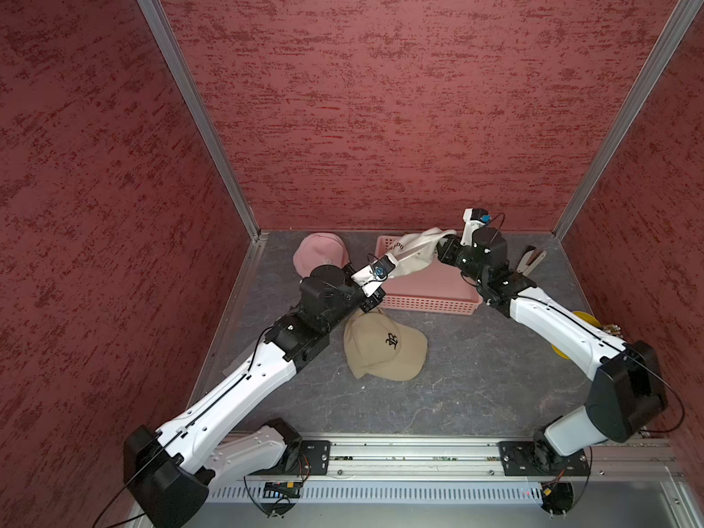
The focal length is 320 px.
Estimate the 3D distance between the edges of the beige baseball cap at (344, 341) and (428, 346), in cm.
23.9
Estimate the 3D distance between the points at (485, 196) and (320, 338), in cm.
84.2
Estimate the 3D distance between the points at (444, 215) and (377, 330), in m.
0.550
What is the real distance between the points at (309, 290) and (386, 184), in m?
0.686
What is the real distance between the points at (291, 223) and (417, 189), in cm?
50.8
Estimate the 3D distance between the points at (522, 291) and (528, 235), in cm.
72.0
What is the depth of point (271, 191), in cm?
112.7
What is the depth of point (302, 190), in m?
1.124
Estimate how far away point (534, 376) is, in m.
0.892
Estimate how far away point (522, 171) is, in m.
1.066
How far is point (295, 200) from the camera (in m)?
1.162
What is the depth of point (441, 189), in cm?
112.1
